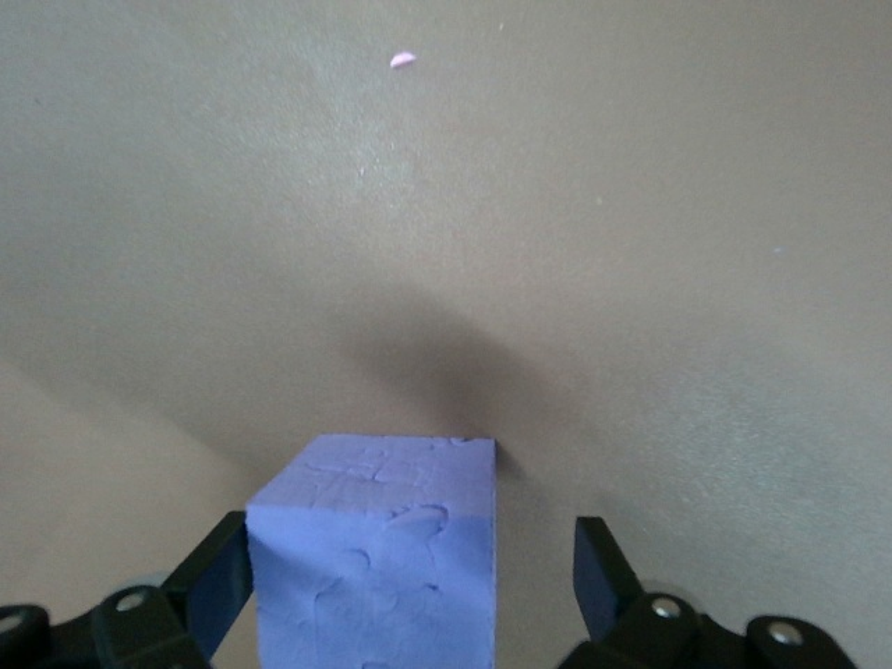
Along the viewing direction, how far away is the purple cube at x=377, y=551? Say it as you would aloud. Answer: Thirteen centimetres
